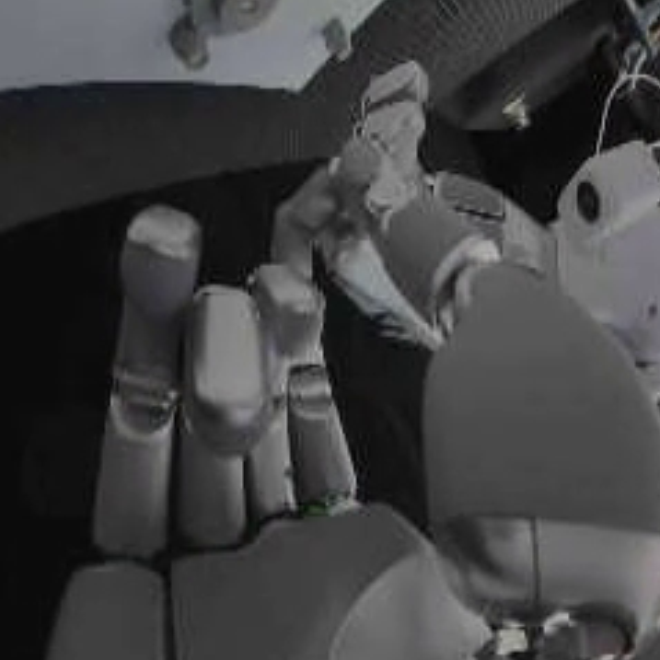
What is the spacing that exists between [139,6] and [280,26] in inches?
4.42

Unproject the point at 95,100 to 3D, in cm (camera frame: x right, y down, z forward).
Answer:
(-15.2, -11.3, 19.3)

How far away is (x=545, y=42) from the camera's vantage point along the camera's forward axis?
102.4 centimetres

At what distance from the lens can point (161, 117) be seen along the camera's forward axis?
25.7cm

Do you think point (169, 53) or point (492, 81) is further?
point (492, 81)

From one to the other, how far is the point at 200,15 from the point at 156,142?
14.0 cm

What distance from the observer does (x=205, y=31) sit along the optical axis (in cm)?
18.0

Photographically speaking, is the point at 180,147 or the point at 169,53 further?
the point at 180,147

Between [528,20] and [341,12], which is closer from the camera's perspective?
[341,12]

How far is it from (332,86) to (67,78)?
0.29 metres

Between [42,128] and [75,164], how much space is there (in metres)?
0.06

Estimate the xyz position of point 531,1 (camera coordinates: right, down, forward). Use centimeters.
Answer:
(27.7, -36.6, 38.8)

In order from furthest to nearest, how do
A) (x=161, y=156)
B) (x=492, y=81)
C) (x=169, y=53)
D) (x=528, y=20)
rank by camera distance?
(x=492, y=81)
(x=528, y=20)
(x=161, y=156)
(x=169, y=53)

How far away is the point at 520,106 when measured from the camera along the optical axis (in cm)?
145.1

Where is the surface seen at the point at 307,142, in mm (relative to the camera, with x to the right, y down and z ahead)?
(-33, -212, 500)

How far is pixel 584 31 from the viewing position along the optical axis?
92.8 centimetres

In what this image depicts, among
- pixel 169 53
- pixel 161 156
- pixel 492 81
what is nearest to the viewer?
pixel 169 53

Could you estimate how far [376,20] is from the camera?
0.960 ft

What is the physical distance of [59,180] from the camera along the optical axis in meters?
0.24

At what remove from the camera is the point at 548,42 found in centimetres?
102.0

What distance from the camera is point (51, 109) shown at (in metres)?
0.17

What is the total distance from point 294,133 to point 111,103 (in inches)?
10.61

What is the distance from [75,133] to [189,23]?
10.3 cm
